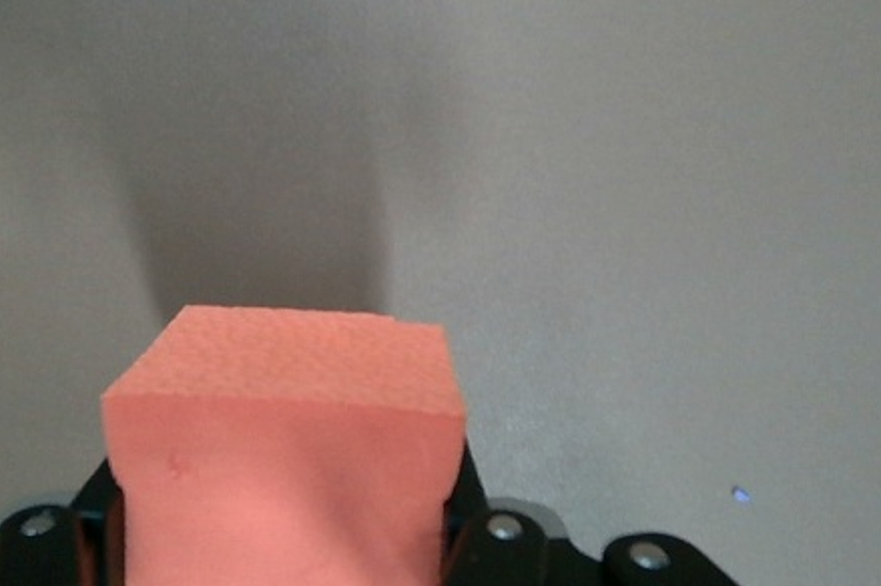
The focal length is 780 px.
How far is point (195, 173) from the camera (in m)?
0.230
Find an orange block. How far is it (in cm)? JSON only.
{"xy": [287, 440], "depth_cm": 13.0}
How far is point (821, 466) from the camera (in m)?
0.233
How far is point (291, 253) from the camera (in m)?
0.231
